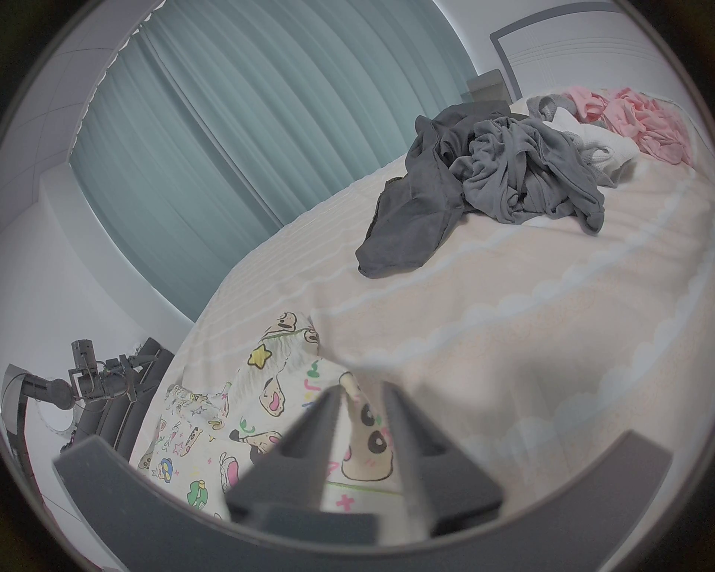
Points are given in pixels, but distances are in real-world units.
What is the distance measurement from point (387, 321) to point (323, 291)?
0.413 feet

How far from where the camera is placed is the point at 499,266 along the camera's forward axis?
0.14 meters

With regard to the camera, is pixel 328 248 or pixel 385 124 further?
pixel 385 124

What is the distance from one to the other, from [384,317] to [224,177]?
145.4 cm

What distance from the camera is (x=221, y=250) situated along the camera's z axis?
1350mm

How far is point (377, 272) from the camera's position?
22.0 cm

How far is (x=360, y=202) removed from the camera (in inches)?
20.26

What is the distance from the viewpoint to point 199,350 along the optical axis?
408mm

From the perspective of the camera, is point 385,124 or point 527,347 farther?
point 385,124

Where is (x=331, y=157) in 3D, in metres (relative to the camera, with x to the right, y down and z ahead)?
(-0.158, -0.787, 1.046)

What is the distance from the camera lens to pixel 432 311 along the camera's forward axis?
147 millimetres

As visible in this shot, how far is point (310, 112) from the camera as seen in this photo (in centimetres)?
86.6

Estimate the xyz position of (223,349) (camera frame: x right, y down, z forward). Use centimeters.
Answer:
(-26.1, 12.5, 32.0)

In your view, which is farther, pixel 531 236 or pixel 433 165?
pixel 433 165

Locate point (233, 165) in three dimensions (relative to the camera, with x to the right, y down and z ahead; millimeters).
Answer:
(-800, -775, 981)

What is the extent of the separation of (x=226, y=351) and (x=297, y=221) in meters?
0.74

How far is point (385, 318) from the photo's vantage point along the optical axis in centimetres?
17.0

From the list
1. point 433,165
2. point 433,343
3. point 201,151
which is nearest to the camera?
point 433,343

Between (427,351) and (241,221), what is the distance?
1.50 m

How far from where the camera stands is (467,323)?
123 mm

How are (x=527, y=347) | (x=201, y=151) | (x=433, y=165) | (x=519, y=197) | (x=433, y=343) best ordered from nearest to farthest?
(x=527, y=347) → (x=433, y=343) → (x=519, y=197) → (x=433, y=165) → (x=201, y=151)

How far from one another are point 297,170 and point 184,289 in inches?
63.34

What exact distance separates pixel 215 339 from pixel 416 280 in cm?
46.2
